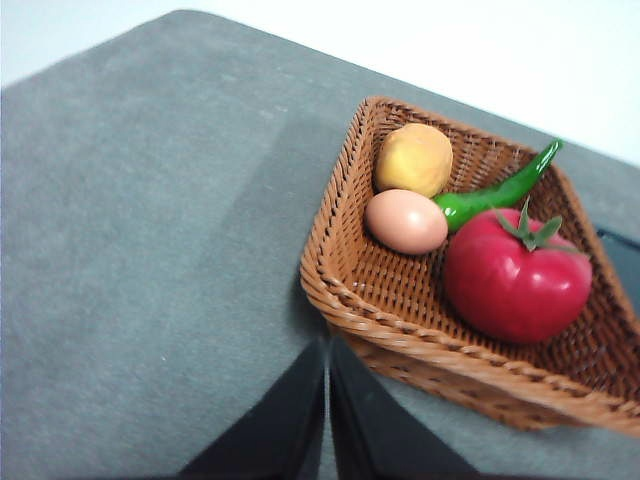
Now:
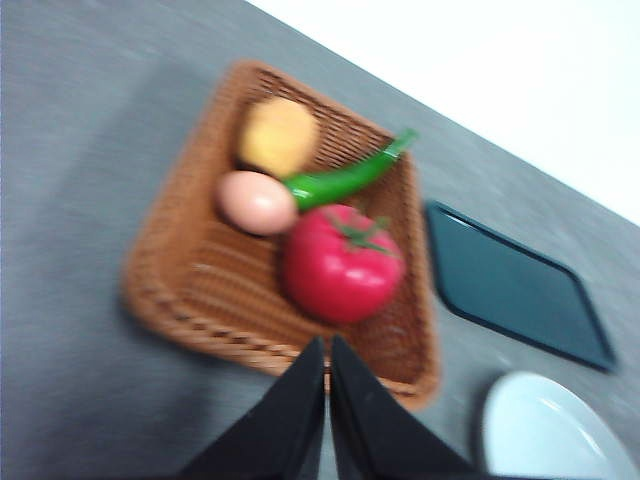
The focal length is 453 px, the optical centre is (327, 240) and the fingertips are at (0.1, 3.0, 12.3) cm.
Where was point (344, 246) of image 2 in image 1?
[518, 248]
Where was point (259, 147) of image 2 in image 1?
[401, 166]
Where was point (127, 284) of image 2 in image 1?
[309, 278]
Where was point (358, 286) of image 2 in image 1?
[545, 290]
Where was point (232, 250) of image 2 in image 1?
[385, 270]
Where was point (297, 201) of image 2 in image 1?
[446, 219]
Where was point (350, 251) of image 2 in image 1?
[526, 252]
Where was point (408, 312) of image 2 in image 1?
[611, 326]
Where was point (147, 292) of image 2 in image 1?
[330, 285]
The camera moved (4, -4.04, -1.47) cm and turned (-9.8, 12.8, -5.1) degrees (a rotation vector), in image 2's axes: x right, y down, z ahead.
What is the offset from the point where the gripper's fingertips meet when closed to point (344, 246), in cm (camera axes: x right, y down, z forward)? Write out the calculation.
In image 1: (518, 248)
Lens distortion: small
Corrected for the turn = (518, 248) rotated by (9.8, -12.8, 5.1) degrees = (410, 184)
Shift in x = 410 − 344 = 66 px
Pixels from centre = 410 − 327 = 83 px
Depth = (focal length × move right − pixels from centre × move ahead) / shift = (453 × 4 − 83 × (-1.47)) / 66 = (1812 − (-122.01)) / 66 = 1934.01 / 66 = 29.3 cm
Right of the camera = (x − centre x) × depth / focal length = (344 − 327) × 29.3 / 453 = 1.1 cm
Down from the camera = (y − centre y) × depth / focal length = (246 − 240) × 29.3 / 453 = 0.4 cm
From the fingertips = (right, down, depth) − fingertips = (1.1, 0.4, 29.3) − (0.1, 3.0, 12.3) = (1.0, -2.6, 17.0) cm
Would closing now pinch that exact spot? no
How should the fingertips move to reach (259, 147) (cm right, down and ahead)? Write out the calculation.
In image 1: (401, 166)
Lens distortion: small
Corrected for the turn = (401, 166) rotated by (9.8, -12.8, 5.1) degrees = (310, 87)
Shift in y = 87 − 147 = -60 px
Pixels from centre = 87 − 240 = -153 px
Depth = (focal length × move down − pixels from centre × move ahead) / shift = (453 × (-4.04) − (-153) × (-1.47)) / (-60) = (-1830.12 − 224.91) / (-60) = -2055.03 / (-60) = 34.3 cm
Right of the camera = (x − centre x) × depth / focal length = (259 − 327) × 34.3 / 453 = -5.1 cm
Down from the camera = (y − centre y) × depth / focal length = (147 − 240) × 34.3 / 453 = -7.0 cm
From the fingertips = (right, down, depth) − fingertips = (-5.1, -7.0, 34.3) − (0.1, 3.0, 12.3) = (-5.2, -10.0, 22.0) cm
Would closing now pinch that exact spot? no
